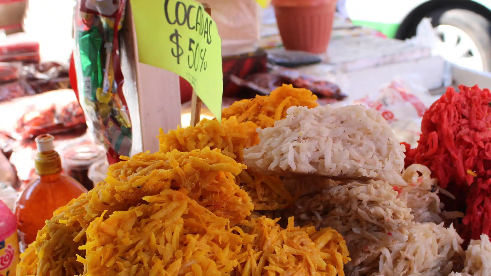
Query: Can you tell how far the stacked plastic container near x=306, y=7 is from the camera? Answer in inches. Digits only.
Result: 81.0
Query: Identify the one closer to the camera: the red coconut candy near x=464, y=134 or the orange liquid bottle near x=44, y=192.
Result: red coconut candy
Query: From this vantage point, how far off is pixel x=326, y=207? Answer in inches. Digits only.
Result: 35.6
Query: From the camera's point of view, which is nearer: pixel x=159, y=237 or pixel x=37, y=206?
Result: pixel x=159, y=237
